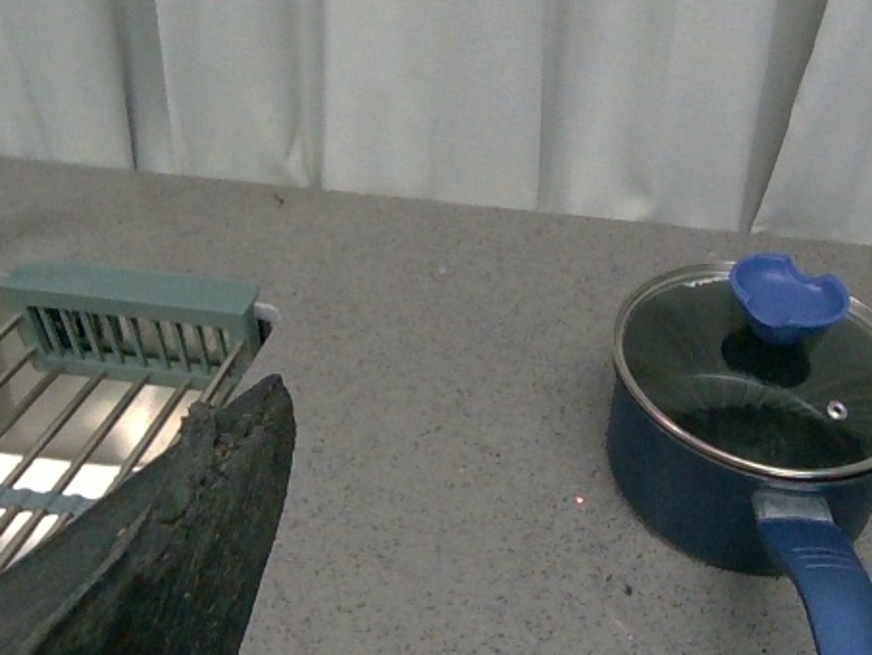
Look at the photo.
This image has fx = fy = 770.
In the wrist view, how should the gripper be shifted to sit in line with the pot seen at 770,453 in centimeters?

I'd say 10.1 cm right and 19.2 cm down.

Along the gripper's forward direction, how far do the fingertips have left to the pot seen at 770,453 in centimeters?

Looks like 19.1 cm.

